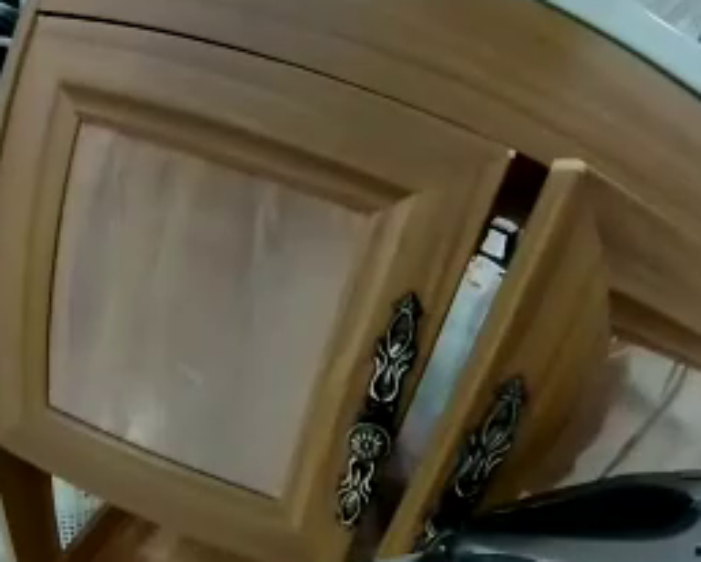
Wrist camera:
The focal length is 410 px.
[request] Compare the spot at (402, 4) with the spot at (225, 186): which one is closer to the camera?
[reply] the spot at (402, 4)
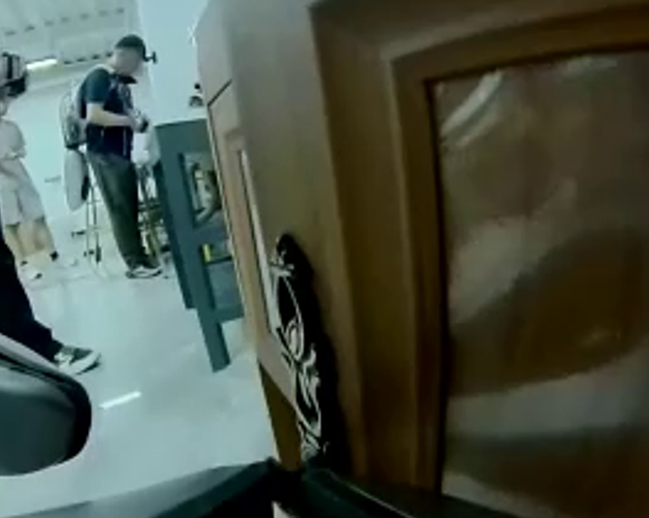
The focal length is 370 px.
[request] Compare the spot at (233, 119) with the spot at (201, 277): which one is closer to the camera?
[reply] the spot at (233, 119)
